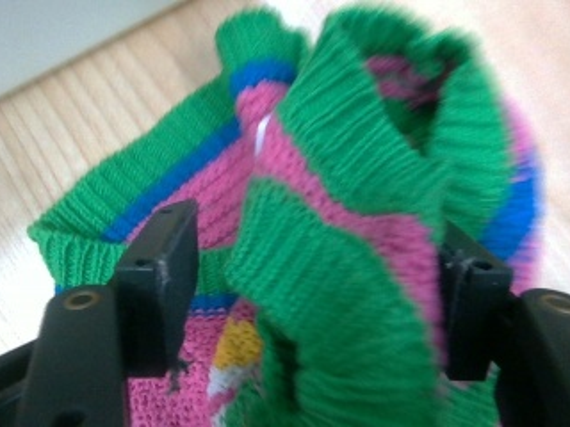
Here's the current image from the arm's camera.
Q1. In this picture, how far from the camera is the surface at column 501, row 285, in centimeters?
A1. Approximately 7.2 cm.

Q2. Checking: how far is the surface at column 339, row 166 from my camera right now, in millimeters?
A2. It's about 77 mm away.

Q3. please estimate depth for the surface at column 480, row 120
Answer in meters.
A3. The surface at column 480, row 120 sits about 0.112 m away.

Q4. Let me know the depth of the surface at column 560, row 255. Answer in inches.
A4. 6.3 in from the camera.

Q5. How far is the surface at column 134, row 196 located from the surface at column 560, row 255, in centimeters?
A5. 16.3 cm

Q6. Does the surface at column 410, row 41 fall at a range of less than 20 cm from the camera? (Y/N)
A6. Y

